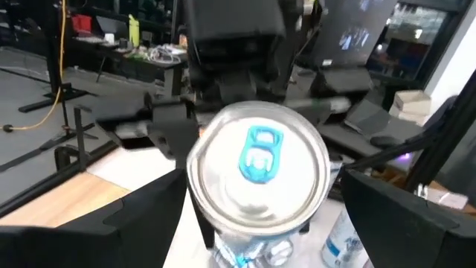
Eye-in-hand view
Report fingertip-to-can at [260, 187] range.

about 1.6 centimetres

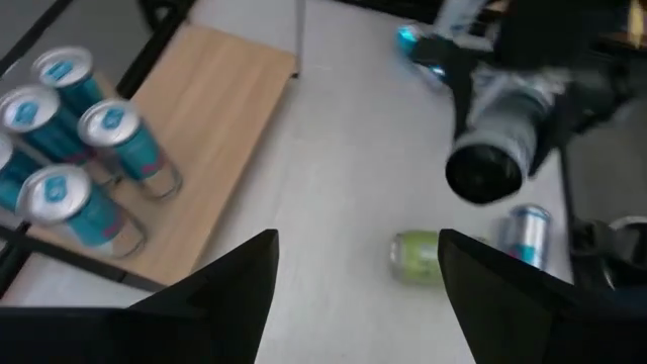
Report fingertip-to-can at [36, 119] range.

about 33.1 centimetres

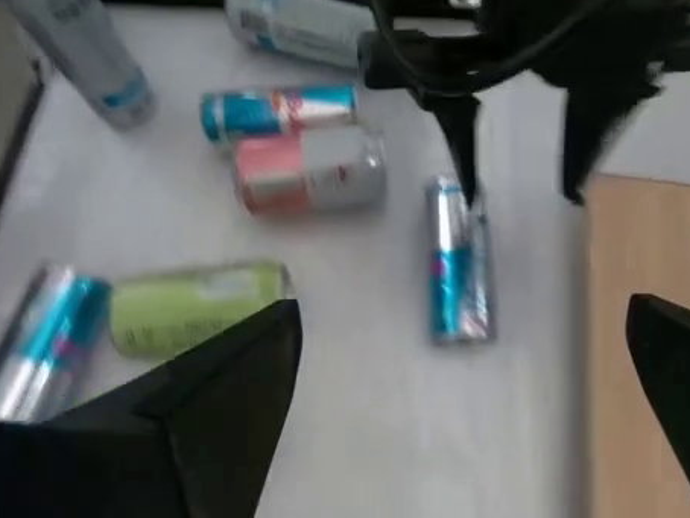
Report fingertip-to-silvery canned beverage at [50, 0] range.

about 39.3 centimetres

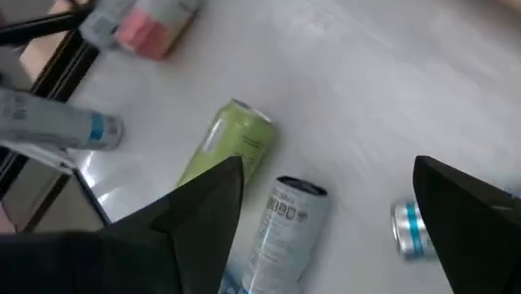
Report fingertip-to-green can at [241, 130] range.

about 21.3 centimetres

